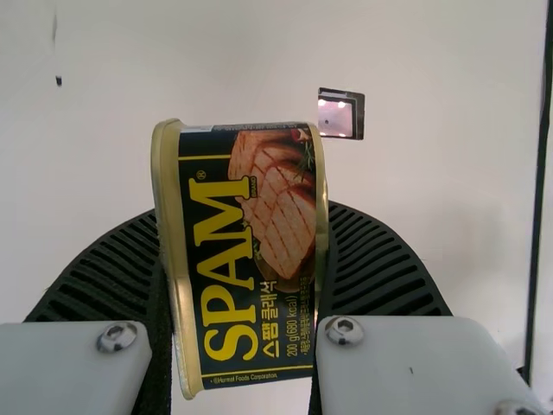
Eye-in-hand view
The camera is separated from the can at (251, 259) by 9.7 centimetres.
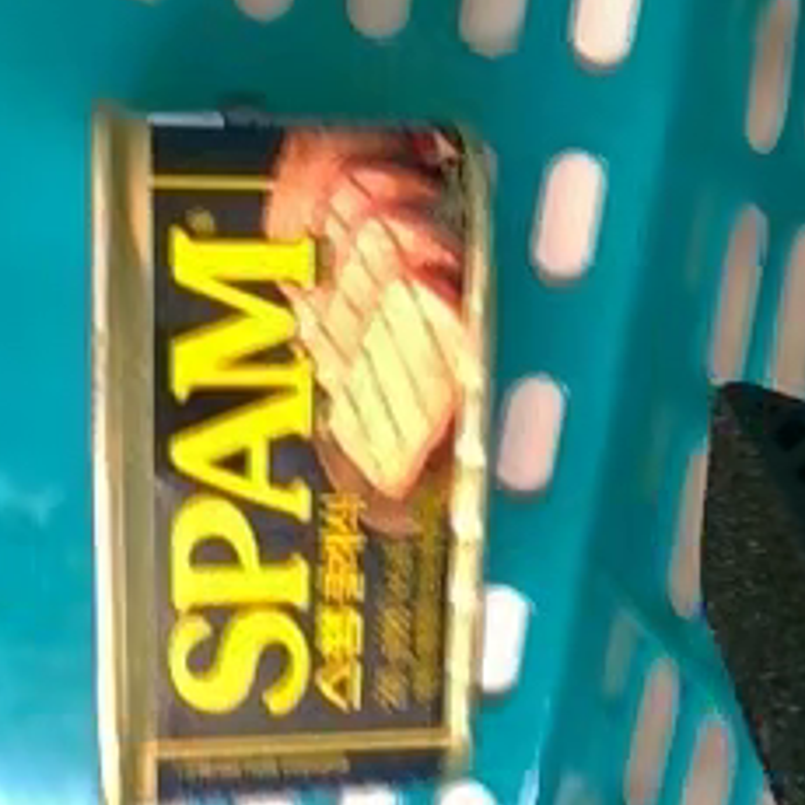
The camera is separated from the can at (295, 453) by 16.6 centimetres.
